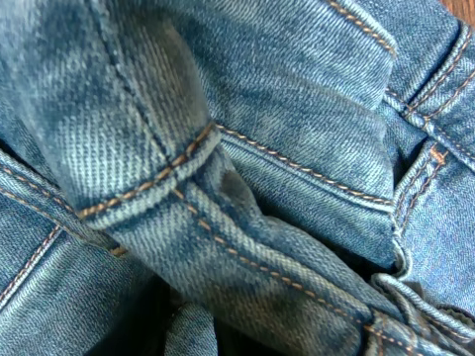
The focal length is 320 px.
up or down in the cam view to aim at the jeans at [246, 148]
In my own camera frame, to point at the jeans at [246, 148] I have to go up.

